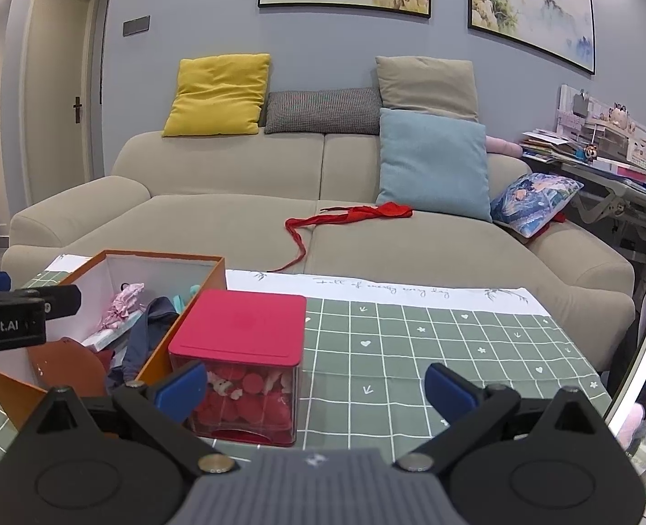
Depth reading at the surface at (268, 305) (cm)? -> 34.4 cm
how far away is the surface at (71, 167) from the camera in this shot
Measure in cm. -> 228.8 cm
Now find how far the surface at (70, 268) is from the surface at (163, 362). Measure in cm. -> 58.2 cm
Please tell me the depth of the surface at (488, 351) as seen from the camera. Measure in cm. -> 47.5 cm
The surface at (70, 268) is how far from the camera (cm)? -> 63.6 cm
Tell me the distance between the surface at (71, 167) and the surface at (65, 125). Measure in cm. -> 38.5 cm
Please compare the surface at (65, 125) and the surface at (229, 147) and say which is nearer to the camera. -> the surface at (229, 147)
